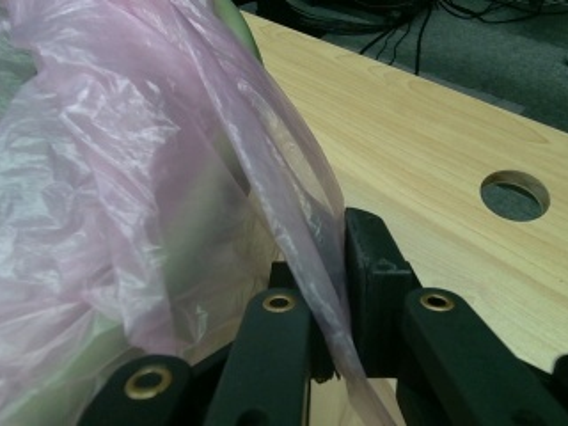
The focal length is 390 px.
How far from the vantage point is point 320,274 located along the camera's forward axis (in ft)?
0.253

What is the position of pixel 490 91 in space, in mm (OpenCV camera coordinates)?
(702, -412, 1266)

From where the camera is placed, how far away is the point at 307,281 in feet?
0.242

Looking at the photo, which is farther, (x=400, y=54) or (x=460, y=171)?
(x=400, y=54)

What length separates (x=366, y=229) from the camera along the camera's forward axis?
93mm

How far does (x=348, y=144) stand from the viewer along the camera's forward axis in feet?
1.137

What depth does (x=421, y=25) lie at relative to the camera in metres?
1.527

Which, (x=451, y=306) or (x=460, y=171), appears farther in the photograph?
(x=460, y=171)

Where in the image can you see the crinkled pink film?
(107, 205)

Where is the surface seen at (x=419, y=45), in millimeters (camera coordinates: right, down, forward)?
(526, -649, 1460)

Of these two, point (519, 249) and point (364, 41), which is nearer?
point (519, 249)

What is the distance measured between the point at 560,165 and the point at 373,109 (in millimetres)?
165

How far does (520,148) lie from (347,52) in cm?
21.3

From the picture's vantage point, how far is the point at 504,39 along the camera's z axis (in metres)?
1.398

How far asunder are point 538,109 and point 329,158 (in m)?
1.184

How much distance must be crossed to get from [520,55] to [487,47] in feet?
0.402

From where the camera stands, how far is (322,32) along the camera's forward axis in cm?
157.8

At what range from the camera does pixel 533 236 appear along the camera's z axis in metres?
0.266
